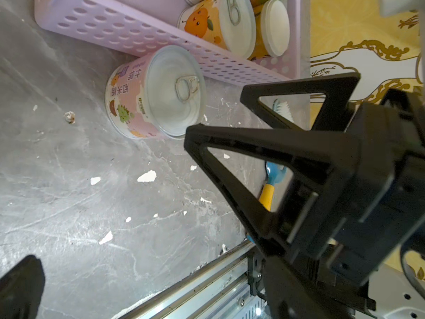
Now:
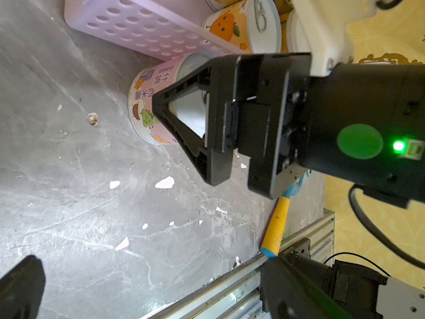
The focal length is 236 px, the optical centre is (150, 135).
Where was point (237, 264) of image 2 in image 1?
[224, 251]
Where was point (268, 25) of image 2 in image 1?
[242, 18]
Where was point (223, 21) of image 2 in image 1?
[197, 15]
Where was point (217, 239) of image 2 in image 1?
[202, 228]
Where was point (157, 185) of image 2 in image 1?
[139, 179]
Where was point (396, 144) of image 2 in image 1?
moved
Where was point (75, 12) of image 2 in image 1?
[44, 13]
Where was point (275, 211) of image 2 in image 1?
[260, 199]
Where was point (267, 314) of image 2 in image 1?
[255, 299]
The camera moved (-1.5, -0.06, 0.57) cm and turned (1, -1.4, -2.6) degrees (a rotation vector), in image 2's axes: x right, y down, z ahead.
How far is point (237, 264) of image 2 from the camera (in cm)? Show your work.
In image 1: (224, 251)
Lens distortion: small, but non-square pixels can throw off triangulation
Estimated depth ≈ 34.8 cm
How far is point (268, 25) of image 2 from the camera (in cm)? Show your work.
In image 1: (242, 18)
Lens distortion: small, but non-square pixels can throw off triangulation
Estimated depth ≈ 26.5 cm
